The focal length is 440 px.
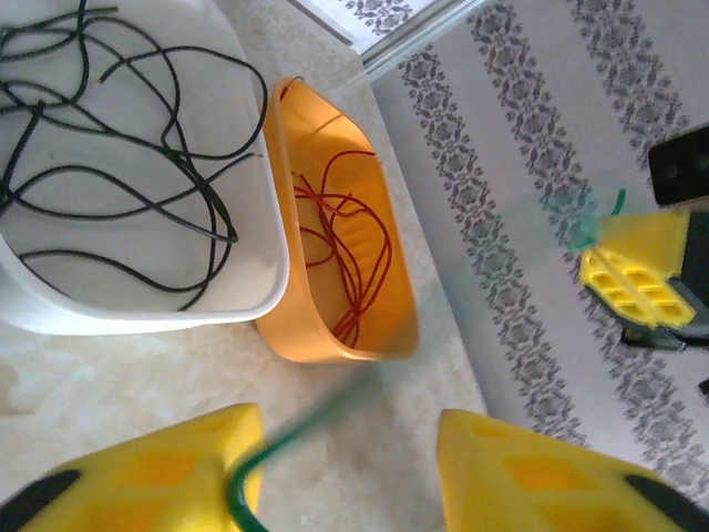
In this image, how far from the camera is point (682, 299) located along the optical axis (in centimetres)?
19.8

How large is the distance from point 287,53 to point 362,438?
1.448ft

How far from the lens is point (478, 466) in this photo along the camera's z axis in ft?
0.22

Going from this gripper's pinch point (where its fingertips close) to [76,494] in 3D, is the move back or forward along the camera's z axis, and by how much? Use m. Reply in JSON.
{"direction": "back", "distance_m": 0.035}

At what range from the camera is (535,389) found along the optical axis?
67.4cm

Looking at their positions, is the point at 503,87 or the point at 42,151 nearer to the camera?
the point at 42,151

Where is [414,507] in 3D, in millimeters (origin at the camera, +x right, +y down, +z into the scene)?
(64, 225, 410)

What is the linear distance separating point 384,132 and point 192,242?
0.48 m

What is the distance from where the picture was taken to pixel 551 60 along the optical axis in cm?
64.8

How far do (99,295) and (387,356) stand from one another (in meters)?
0.20

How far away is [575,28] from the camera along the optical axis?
62.9 centimetres

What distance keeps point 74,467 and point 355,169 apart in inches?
16.60

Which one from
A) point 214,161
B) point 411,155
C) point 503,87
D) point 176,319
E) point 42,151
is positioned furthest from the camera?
point 411,155

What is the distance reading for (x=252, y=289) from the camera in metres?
0.27

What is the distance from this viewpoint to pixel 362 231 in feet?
1.49

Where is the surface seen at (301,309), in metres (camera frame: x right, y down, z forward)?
(-0.029, 0.026, 0.284)

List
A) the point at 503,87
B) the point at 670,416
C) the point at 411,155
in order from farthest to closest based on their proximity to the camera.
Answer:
the point at 411,155
the point at 503,87
the point at 670,416

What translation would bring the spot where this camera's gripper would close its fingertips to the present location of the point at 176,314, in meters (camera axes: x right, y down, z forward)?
(-0.078, -0.014, 0.103)

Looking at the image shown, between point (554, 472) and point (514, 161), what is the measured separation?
0.68 metres

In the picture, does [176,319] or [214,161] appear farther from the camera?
[214,161]

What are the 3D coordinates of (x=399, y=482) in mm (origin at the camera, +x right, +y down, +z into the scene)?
(49, 199, 405)

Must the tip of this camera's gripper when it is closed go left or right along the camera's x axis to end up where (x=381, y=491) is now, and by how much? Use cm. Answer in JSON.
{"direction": "right", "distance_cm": 2.9}

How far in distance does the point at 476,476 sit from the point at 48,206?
0.818 feet

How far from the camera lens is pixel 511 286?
68.9cm

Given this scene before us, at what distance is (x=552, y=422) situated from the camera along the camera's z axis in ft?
2.18

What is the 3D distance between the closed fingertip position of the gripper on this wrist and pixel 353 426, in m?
0.30
